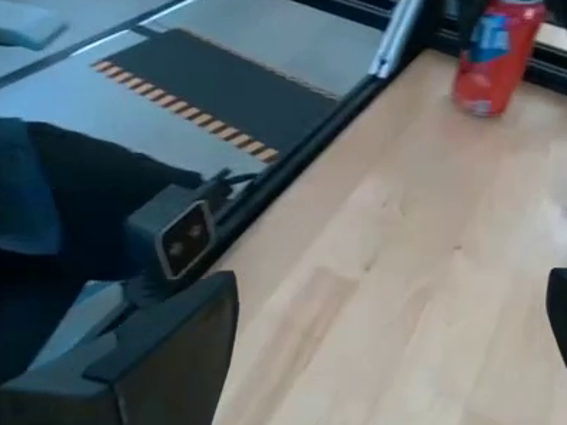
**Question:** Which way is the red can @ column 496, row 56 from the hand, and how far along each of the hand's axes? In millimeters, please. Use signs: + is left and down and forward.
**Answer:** [-131, -43, +376]

